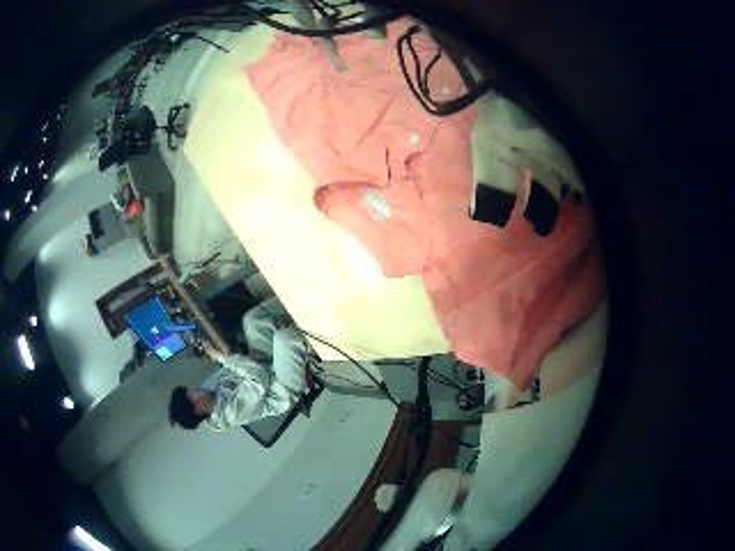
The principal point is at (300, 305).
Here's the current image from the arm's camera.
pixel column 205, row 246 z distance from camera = 2.1 meters
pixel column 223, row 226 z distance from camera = 1.6 meters
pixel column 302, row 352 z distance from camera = 0.9 meters
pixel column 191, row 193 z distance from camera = 1.7 meters
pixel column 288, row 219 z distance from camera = 0.3 meters
